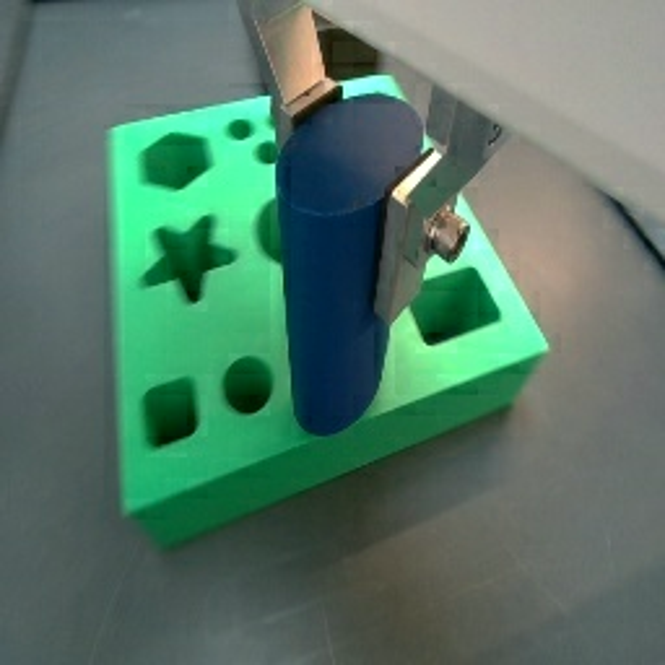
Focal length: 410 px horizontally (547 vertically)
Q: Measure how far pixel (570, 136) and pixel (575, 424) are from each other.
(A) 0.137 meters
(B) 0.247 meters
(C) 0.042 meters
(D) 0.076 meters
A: B
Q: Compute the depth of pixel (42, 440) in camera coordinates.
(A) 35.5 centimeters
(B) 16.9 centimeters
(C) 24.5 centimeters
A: C
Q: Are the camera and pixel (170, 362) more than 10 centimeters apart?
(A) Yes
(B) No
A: A
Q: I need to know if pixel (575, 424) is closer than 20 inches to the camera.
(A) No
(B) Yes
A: B
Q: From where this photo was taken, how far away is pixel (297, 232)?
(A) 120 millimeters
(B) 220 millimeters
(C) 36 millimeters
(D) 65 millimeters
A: A
